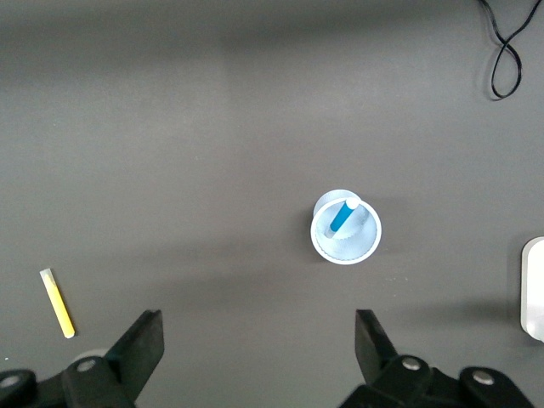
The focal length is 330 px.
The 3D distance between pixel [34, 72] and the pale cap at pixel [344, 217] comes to 20.8 in.
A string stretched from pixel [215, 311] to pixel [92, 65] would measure 17.5 in.
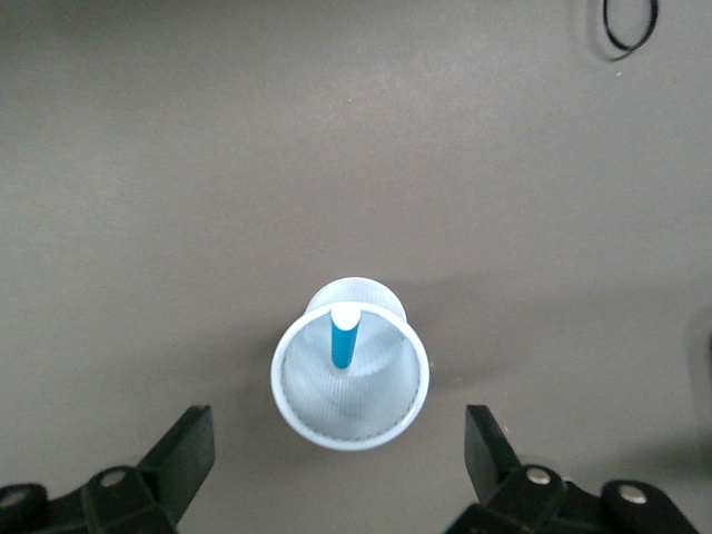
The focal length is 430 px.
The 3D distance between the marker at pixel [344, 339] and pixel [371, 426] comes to 2.7 in.
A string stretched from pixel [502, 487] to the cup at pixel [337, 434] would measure 6.6 in.
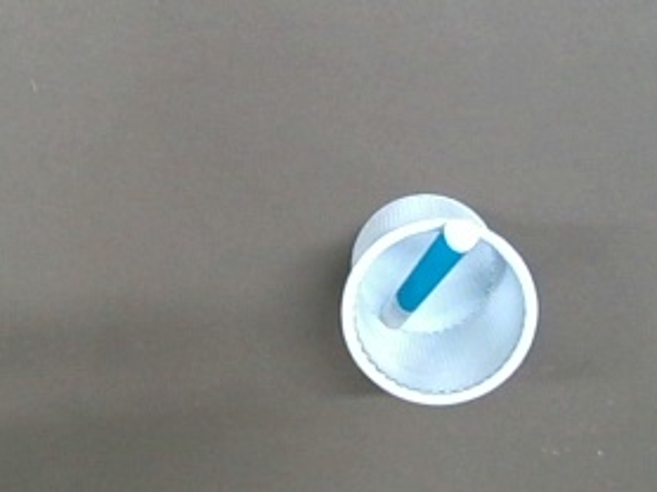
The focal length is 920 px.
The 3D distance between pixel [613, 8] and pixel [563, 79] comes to 1.8 in.
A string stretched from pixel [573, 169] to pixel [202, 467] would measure 10.9 in.
